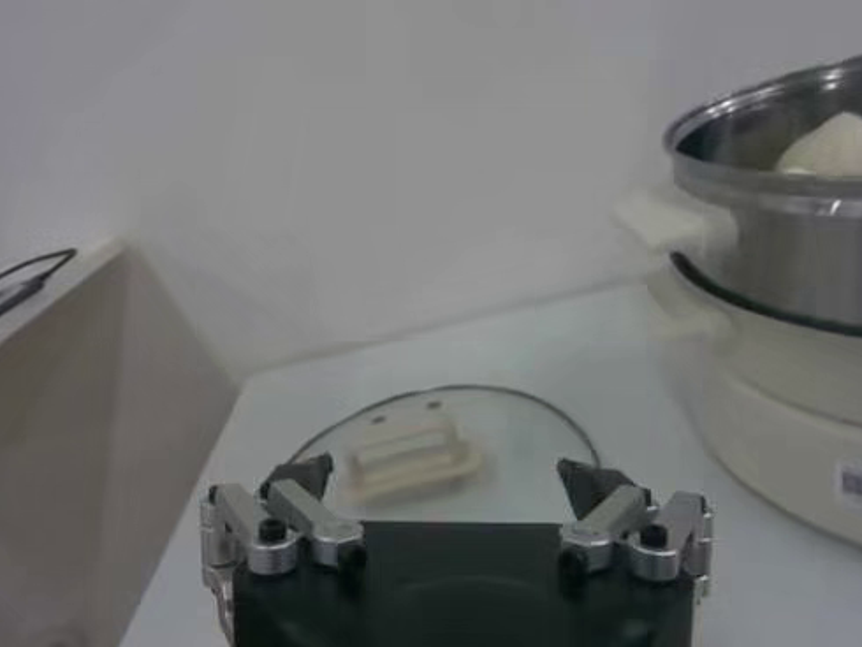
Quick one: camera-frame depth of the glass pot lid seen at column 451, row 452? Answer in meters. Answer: 0.436
